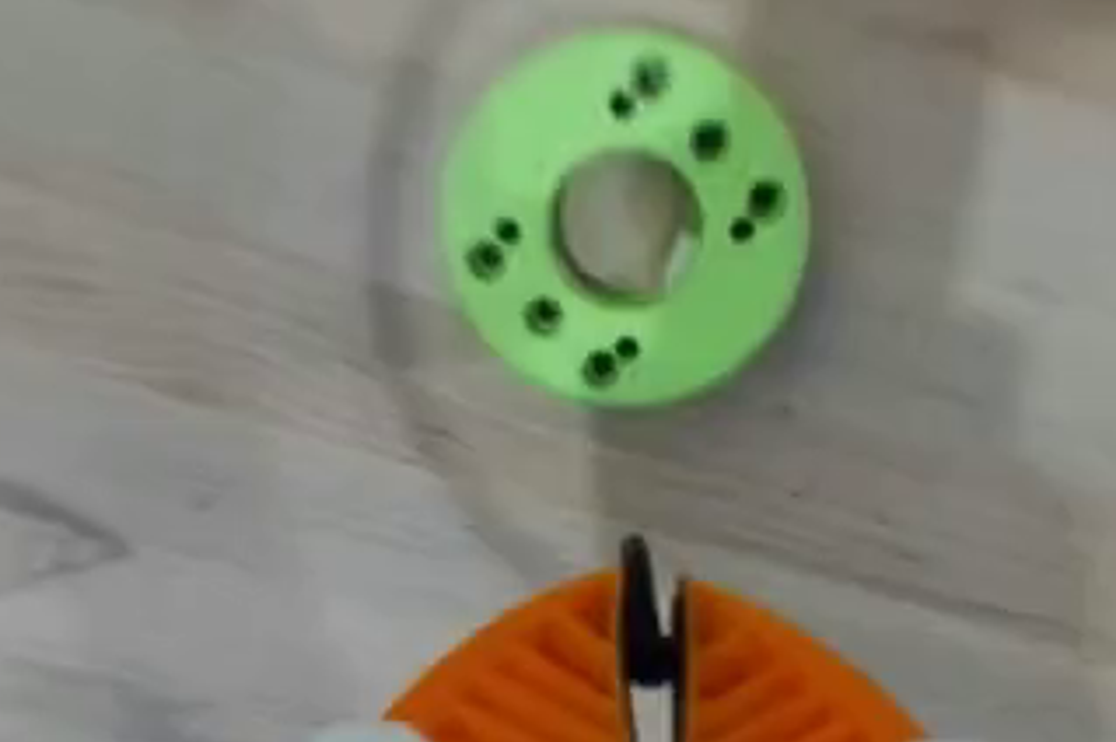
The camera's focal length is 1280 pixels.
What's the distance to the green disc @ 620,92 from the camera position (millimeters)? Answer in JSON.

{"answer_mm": 300}

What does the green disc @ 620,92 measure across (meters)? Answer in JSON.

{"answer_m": 0.088}

